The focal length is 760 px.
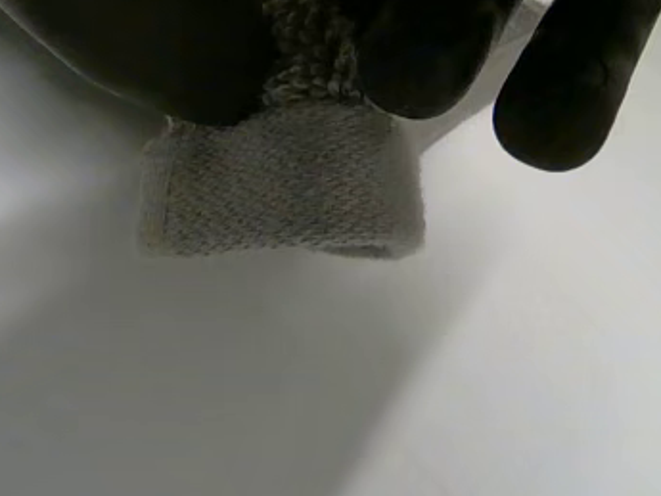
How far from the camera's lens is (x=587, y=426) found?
8.17 inches

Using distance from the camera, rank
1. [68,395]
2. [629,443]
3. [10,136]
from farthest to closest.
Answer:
[629,443] → [10,136] → [68,395]

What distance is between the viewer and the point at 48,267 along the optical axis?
157mm

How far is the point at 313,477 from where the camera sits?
15.7cm

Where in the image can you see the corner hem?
[280,182]

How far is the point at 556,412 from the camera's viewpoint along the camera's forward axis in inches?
8.06

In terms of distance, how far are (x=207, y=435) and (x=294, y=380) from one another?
0.03m

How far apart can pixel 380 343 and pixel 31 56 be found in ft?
0.38

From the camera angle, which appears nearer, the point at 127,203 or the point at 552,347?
the point at 127,203

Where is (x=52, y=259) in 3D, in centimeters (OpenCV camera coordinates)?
(-5.8, 0.2, 15.9)

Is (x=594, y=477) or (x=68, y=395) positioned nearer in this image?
(x=68, y=395)

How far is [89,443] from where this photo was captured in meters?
0.14

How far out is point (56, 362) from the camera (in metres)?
0.14

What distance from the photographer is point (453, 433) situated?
18.2 cm

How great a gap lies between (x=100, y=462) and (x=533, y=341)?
12.9cm

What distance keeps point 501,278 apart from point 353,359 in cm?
7.0

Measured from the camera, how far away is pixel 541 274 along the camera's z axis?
0.24 meters

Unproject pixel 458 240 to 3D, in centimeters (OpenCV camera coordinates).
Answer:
(3.9, -0.3, 23.4)
